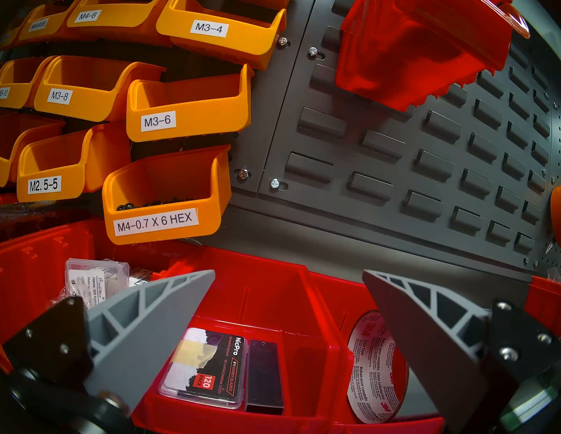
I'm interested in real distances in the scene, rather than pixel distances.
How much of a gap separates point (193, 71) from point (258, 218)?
181 millimetres

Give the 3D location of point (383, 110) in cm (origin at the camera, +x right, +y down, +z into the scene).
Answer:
(11.7, -12.1, 24.3)

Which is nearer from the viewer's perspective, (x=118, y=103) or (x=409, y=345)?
(x=409, y=345)

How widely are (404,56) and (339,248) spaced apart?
267mm

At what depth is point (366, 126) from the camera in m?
0.244

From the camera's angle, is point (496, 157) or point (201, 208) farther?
point (496, 157)

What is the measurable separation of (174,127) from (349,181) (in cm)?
18.1

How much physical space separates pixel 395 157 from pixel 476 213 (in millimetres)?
147

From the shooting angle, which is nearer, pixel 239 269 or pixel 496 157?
pixel 239 269

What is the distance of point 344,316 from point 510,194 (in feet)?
0.997

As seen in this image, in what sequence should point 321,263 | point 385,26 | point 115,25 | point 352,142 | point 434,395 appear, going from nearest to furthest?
1. point 434,395
2. point 385,26
3. point 115,25
4. point 352,142
5. point 321,263

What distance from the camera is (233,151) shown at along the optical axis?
236 millimetres

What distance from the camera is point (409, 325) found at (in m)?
0.077

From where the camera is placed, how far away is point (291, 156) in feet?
0.782

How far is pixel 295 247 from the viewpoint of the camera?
33.9 centimetres

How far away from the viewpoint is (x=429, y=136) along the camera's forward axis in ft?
0.825

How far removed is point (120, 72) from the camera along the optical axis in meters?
0.198

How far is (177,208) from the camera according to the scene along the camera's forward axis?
5.73 inches

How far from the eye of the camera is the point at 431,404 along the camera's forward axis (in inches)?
4.48

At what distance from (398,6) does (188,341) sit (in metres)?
0.256

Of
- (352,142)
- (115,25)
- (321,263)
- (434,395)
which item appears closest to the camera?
(434,395)

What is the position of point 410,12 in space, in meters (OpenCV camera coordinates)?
(0.069, -0.110, 0.096)

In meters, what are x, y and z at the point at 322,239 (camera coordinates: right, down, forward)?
(0.064, 0.034, 0.340)
